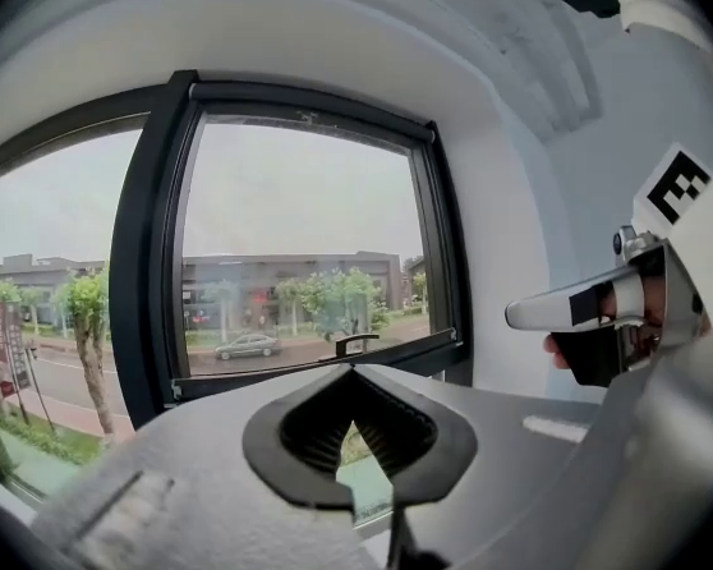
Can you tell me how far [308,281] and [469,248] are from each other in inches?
20.53

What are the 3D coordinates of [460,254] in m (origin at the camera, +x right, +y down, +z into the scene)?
(0.351, -0.097, 0.603)

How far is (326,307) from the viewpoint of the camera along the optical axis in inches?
18.91

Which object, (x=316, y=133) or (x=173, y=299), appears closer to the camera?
(x=173, y=299)

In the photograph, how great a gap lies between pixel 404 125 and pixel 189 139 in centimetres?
67.5

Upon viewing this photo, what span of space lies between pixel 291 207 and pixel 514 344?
71.9cm

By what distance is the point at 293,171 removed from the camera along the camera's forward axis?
1.466 feet

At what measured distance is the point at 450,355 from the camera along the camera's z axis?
57.6 cm

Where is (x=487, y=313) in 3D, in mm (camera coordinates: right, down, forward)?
(410, 94, 543)

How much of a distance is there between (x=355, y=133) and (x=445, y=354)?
2.489 ft

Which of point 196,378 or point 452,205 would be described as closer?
point 196,378

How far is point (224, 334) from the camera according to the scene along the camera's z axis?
0.376m

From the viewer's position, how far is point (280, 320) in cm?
43.2

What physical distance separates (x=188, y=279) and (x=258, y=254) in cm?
17.2

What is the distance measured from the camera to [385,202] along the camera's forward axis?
0.567 m

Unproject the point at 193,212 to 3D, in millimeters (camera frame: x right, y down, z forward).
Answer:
(-377, -163, 344)

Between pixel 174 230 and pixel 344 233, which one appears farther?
pixel 344 233

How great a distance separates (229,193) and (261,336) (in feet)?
1.156

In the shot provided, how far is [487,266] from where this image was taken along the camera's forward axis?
0.534 meters

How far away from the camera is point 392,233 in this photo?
57.4 cm

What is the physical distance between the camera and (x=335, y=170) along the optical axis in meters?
0.498
